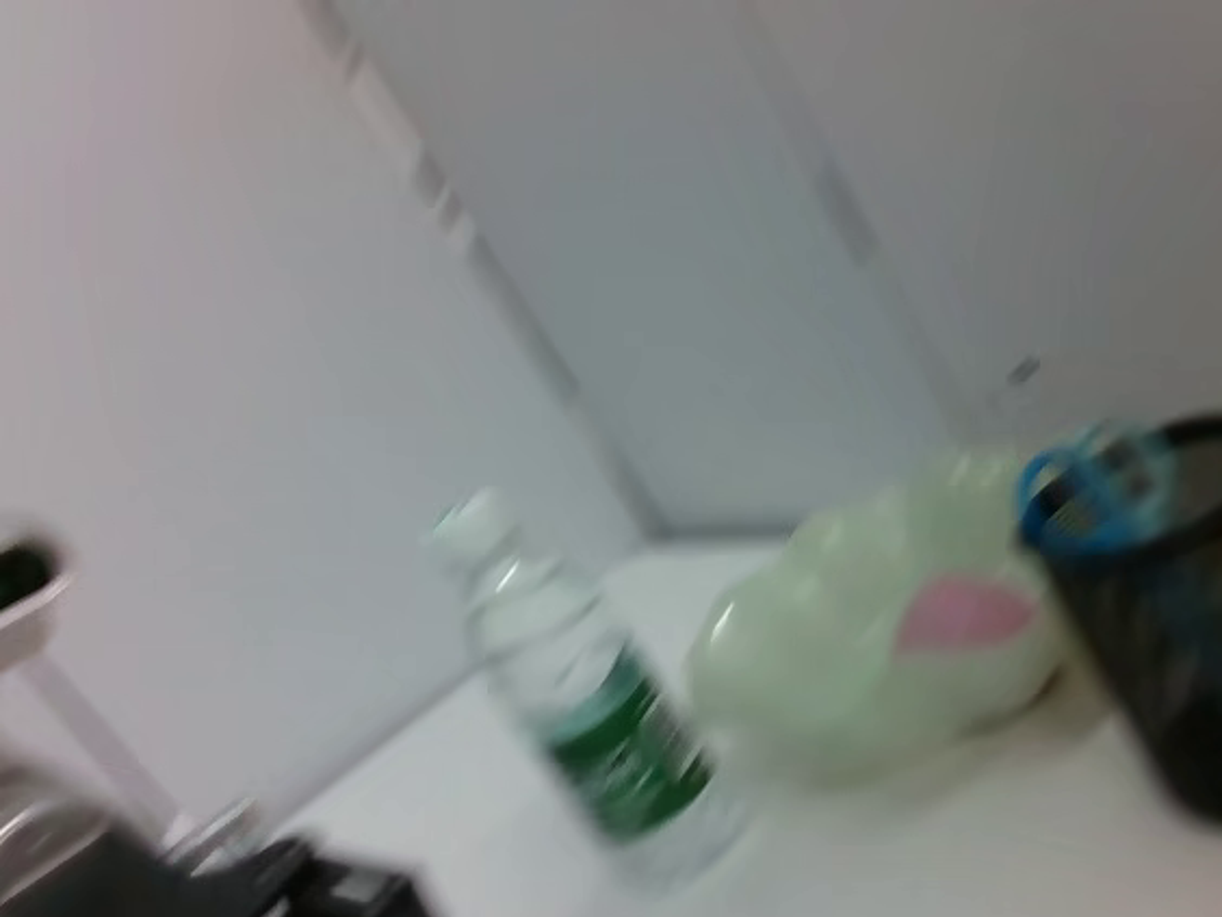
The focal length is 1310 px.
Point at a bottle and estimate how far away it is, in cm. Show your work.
Location: (596, 703)
Endpoints: (462, 504), (695, 872)
Size in pixels = √((695 - 462)² + (872 - 504)²) = 436 px
Physical size ≈ 17.8 cm
Distance = focal length · physical size / size in pixels = 1310 · 17.8 / 436 = 53.5 cm
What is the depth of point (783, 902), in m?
0.488
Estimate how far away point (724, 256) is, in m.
0.729
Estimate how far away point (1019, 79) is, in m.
0.511
